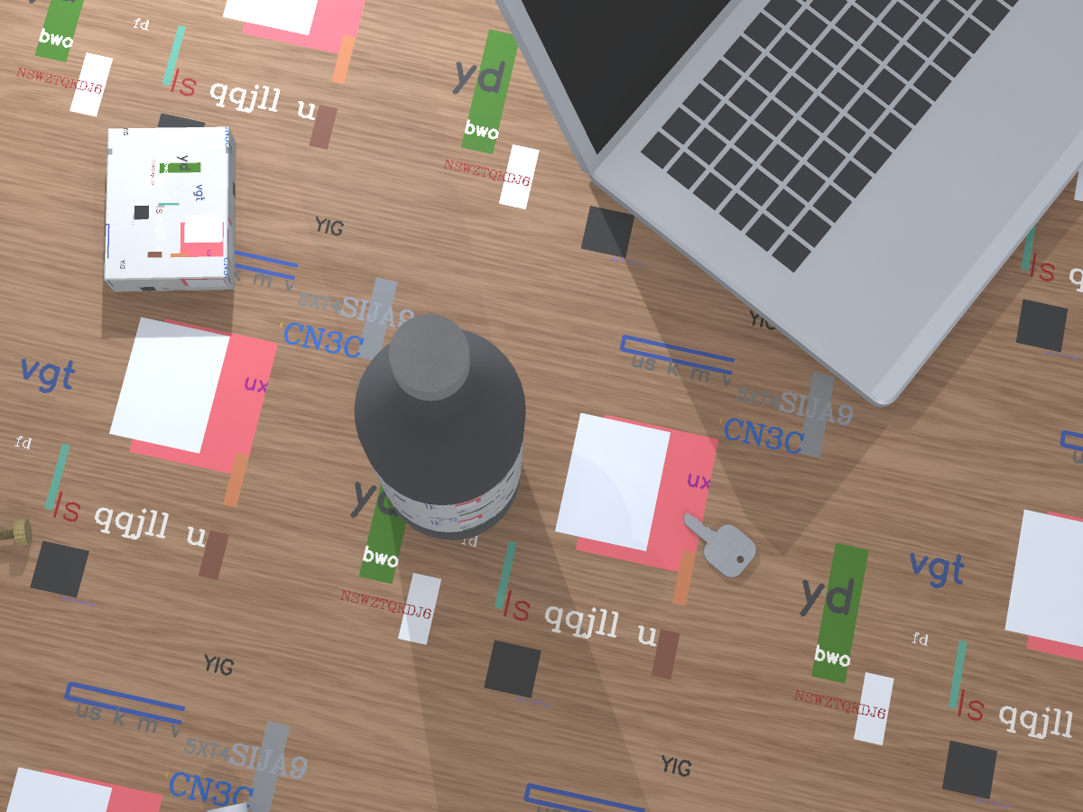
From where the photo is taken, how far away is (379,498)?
903mm

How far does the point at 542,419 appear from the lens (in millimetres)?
913

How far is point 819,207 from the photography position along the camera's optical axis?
36.50 inches

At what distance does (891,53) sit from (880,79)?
1.8cm

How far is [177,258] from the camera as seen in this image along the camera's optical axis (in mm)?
898

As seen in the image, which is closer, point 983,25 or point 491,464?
point 491,464

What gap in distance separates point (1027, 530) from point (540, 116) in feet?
1.19

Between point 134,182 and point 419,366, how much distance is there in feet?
1.19

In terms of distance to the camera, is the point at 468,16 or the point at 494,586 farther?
the point at 468,16

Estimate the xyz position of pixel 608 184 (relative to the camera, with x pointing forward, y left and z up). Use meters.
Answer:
(0.928, -0.038, 0.126)

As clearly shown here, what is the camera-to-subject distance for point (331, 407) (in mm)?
912

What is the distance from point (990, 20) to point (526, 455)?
1.218 ft

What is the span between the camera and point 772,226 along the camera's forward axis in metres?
0.92

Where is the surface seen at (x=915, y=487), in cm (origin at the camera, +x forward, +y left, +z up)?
(91.1, -20.9, -4.6)

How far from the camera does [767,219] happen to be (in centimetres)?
92.5

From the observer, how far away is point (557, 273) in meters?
0.93
